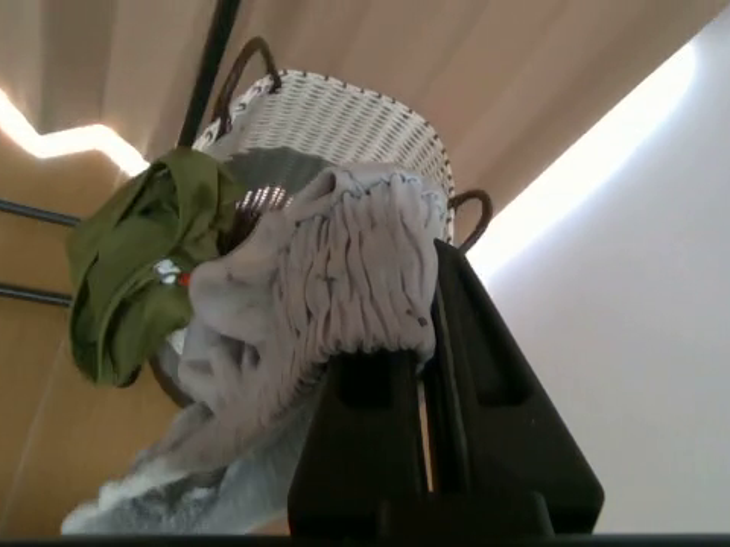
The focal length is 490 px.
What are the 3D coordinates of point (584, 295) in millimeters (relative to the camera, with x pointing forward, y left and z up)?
(908, -412, -42)

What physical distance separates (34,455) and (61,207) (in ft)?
1.426

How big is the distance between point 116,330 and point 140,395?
38.8 cm

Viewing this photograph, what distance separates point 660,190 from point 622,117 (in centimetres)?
17.7

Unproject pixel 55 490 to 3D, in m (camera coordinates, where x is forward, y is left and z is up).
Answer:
(0.665, 0.414, -0.291)

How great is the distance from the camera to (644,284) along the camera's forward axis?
2.689 feet

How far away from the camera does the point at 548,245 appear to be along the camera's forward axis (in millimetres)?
1003

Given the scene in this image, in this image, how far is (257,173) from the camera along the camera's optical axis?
0.809m

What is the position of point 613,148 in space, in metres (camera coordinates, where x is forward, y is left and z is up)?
(0.915, -0.470, 0.236)

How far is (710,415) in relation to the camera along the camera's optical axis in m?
0.709

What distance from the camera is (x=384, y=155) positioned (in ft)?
2.768

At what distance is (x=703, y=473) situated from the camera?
27.67 inches

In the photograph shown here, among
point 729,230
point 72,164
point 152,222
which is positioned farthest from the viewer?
point 72,164

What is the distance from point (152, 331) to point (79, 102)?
724mm

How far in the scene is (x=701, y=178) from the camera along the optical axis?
2.541 feet

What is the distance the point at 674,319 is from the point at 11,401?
1.001m

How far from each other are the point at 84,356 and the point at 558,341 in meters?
0.796

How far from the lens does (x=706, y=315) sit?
2.420ft

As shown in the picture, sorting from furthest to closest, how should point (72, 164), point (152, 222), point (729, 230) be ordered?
point (72, 164)
point (729, 230)
point (152, 222)

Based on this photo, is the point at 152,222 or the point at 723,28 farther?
the point at 723,28

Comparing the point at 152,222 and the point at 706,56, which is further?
the point at 706,56

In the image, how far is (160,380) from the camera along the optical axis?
30.61 inches
